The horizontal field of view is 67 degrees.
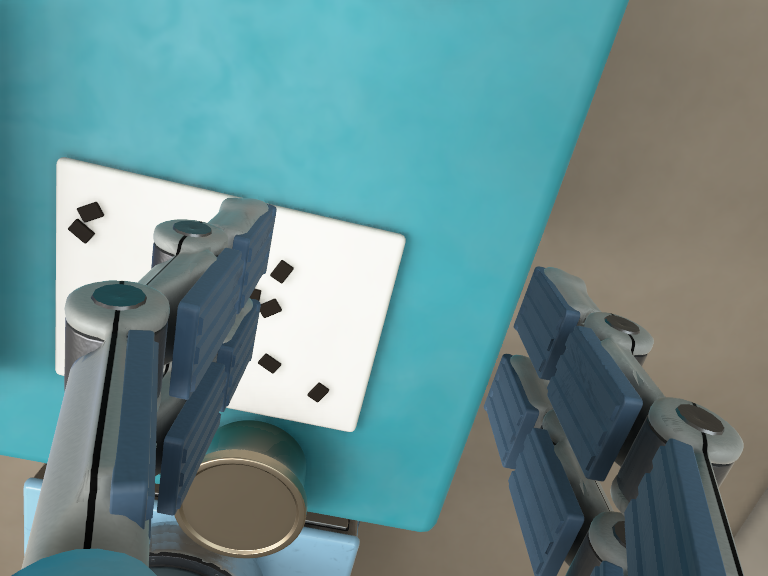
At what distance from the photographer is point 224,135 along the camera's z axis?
0.353 metres

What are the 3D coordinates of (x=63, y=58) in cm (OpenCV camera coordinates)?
(-18.5, -13.2, 33.6)

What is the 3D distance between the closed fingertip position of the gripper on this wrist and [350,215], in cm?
23.4

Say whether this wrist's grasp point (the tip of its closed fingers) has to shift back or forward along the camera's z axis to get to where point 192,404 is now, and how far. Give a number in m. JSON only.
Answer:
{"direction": "back", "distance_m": 0.032}

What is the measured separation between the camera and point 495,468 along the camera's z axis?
1423 millimetres

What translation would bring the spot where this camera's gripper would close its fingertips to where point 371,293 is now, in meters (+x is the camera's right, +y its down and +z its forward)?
(-0.009, -0.011, 0.239)

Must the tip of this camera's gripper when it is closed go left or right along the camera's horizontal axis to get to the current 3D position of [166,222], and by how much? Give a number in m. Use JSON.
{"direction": "left", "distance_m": 0.046}

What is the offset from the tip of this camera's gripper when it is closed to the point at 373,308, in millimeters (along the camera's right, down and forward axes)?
(-8, 0, 243)

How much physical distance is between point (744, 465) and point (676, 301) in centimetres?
50.7

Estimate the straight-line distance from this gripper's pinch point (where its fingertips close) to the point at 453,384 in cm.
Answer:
28.7

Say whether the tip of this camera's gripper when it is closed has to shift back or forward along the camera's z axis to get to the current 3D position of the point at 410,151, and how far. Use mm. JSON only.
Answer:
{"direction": "forward", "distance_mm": 208}

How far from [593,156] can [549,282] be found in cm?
105.7

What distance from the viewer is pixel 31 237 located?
1.252ft

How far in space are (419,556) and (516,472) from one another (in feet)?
5.108

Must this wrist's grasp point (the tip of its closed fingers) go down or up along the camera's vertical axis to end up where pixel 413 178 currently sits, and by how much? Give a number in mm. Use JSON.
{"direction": "up", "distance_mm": 82}

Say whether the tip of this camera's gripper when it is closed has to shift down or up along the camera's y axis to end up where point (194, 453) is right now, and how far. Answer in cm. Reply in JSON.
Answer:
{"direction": "down", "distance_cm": 1.9}

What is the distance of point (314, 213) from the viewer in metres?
0.373

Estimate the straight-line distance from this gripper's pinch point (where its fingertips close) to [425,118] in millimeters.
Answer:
232

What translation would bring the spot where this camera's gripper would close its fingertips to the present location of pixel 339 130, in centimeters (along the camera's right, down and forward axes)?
(-2.8, -10.9, 20.3)

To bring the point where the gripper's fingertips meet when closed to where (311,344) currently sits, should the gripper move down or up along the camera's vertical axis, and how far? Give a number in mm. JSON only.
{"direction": "down", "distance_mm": 25}
